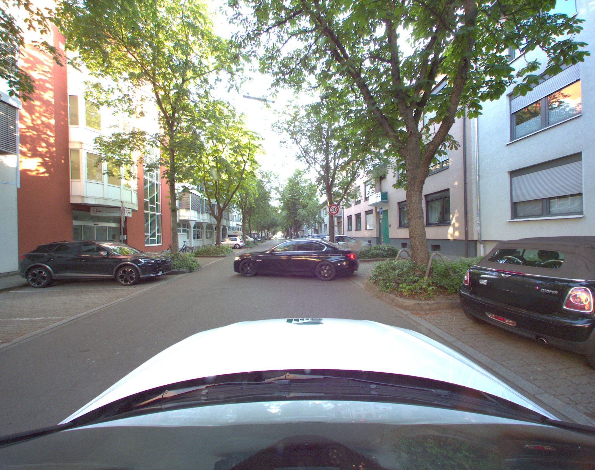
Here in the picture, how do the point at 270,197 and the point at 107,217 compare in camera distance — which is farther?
the point at 270,197

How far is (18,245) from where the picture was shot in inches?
360

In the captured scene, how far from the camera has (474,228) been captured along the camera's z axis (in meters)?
10.4

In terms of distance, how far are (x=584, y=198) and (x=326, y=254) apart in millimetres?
7749

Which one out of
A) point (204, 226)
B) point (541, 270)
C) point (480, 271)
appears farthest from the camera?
point (204, 226)

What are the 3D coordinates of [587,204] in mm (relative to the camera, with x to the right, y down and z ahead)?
(8386, -835, 6521)

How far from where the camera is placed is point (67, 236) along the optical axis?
38.0 feet

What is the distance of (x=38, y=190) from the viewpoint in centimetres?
1022

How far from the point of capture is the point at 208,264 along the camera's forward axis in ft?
43.1

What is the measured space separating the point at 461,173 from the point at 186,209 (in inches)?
950

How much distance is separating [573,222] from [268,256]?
9.74 metres

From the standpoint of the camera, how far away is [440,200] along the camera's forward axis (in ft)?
43.8

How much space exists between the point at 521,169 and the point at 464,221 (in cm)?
315

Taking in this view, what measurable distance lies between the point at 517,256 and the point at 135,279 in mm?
9914

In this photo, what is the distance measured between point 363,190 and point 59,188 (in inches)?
895

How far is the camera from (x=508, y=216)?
348 inches

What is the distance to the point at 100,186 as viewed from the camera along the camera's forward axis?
12.6 m

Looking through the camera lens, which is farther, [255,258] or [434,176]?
[434,176]

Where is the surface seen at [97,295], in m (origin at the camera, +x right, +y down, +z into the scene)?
(-5.77, 1.73, 6.31)

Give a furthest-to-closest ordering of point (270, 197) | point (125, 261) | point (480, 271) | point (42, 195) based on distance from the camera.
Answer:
point (270, 197) → point (42, 195) → point (125, 261) → point (480, 271)

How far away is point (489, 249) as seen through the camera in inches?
142

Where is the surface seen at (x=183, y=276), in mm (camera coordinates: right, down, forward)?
(-4904, 1748, 9220)
